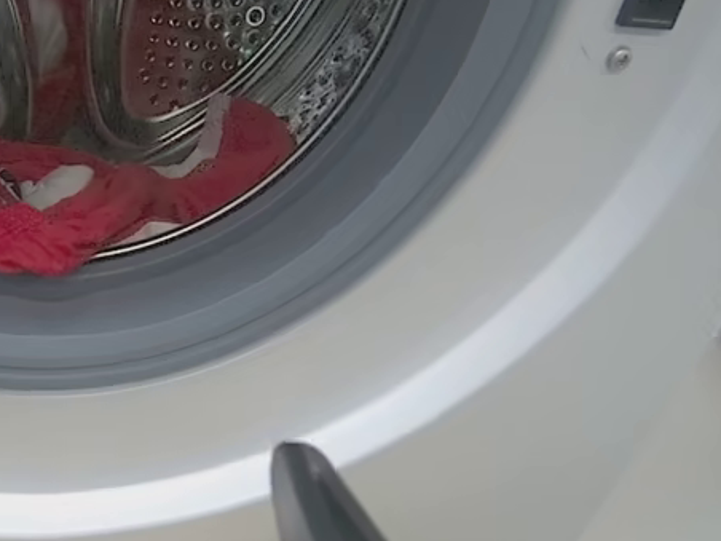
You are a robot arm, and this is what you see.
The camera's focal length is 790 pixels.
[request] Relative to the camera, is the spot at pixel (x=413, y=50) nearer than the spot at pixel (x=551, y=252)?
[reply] yes
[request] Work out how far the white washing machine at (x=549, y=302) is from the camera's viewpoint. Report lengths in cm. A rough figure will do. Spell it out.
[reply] thirty-four centimetres
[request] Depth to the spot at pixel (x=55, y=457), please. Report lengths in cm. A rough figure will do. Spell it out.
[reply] thirty-one centimetres
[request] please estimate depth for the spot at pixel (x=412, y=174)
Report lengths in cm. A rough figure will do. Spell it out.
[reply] twenty-nine centimetres
